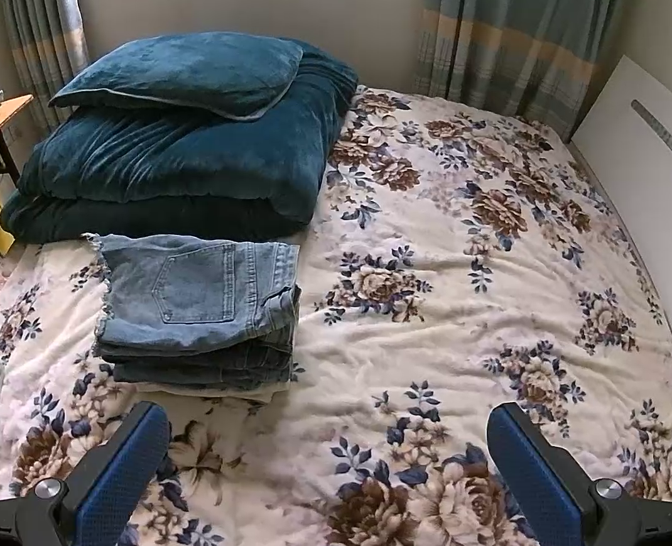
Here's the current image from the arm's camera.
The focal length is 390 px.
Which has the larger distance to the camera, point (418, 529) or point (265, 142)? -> point (265, 142)
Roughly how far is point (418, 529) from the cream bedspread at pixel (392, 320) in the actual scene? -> about 43.7 centimeters
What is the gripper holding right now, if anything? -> Nothing, it's empty
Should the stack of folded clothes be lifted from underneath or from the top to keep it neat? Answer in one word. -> Underneath
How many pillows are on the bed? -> There is one pillow.
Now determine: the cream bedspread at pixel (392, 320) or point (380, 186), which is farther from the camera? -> point (380, 186)
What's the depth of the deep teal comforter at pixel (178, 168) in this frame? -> about 82.9 centimeters
